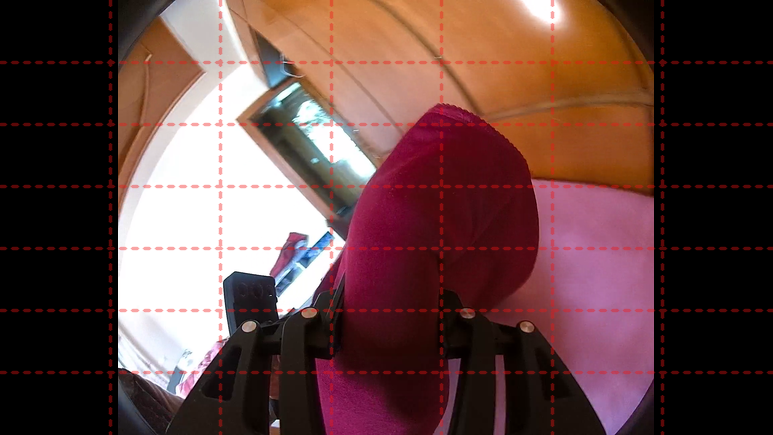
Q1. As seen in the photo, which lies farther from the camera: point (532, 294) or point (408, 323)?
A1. Point (532, 294) is further.

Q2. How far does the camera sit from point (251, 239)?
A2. The camera is 6.4 feet from point (251, 239).

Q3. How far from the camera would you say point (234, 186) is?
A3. 5.9 feet or so.

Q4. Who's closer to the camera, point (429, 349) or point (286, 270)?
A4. Pretty sure it's point (429, 349).

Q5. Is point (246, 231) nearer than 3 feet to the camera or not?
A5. no

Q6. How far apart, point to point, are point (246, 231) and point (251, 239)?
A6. 0.4 feet or so.

